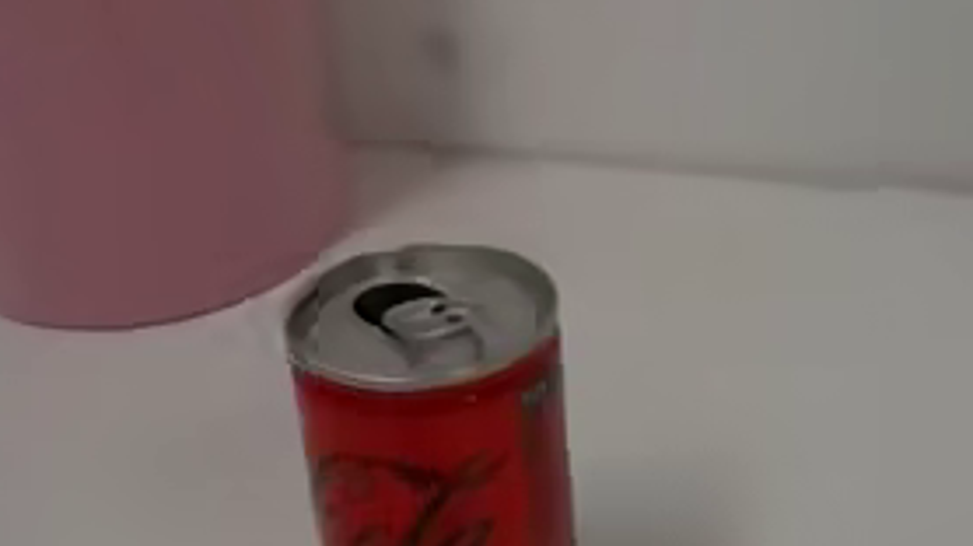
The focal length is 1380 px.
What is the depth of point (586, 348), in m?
0.433
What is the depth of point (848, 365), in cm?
40.6
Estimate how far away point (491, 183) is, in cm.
54.4
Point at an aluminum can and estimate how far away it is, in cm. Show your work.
Position in the image: (432, 505)
Endpoints: (316, 515), (571, 494)
Size in the image = √((571 − 316)² + (515 − 494)²) = 256 px
Real size ≈ 5.0 cm
Distance from the camera = focal length × real size / size in the image = 1380 × 5.0 / 256 = 27.0 cm
